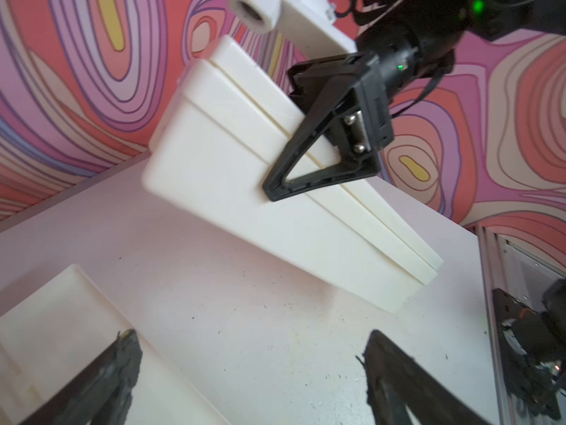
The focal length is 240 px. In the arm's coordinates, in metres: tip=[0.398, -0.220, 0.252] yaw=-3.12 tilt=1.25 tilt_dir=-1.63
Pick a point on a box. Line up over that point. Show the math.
Box: pixel (240, 190)
Going straight down, the gripper lands at: (201, 415)
Error right in the image ≈ -0.005 m, after correcting for the viewing angle (in raw pixels, the point is right of the landing spot)
Error up in the image ≈ 0.094 m
Image right, in the arm's axes = (cos(yaw), sin(yaw)) = (cos(-3.12), sin(-3.12)) = (-1.000, -0.022)
Image up, in the arm's axes = (-sin(yaw), cos(yaw)) = (0.022, -1.000)
Move = error right × image right + error up × image up = -0.005 × (-1.000, -0.022) + 0.094 × (0.022, -1.000) = (0.007, -0.094) m
Target = tip + move = (0.398, -0.220) + (0.007, -0.094) = (0.405, -0.314) m
Length of the move = √(0.007² + (-0.094)²) = 0.094 m
Lined up to begin with (within 0.02 m)? 0.094 ≥ 0.02, so no
